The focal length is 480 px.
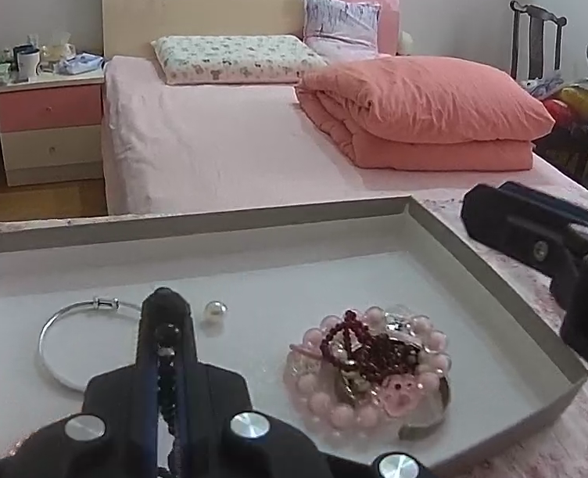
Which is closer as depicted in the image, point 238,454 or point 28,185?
point 238,454

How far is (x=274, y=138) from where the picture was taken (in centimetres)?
134.9

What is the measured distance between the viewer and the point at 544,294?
0.350 metres

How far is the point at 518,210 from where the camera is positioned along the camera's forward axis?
13.4 centimetres

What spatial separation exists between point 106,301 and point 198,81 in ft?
5.070

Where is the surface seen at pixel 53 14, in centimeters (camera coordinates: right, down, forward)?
(-100.3, -99.4, 174.0)

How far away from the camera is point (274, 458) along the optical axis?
0.238 feet

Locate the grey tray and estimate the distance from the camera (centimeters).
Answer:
(511, 316), 28.9 centimeters

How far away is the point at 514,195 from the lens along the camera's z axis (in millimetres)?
137

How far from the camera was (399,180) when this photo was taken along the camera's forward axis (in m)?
1.240

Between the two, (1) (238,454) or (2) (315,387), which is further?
(2) (315,387)

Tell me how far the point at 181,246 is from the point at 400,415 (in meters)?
0.177

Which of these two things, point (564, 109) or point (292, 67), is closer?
point (292, 67)

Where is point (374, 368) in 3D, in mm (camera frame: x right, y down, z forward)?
(43, 65, 237)

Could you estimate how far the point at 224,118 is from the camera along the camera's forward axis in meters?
1.435

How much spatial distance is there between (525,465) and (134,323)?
236 mm

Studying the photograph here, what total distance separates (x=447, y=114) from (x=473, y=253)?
99.8 centimetres

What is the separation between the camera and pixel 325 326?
0.262m
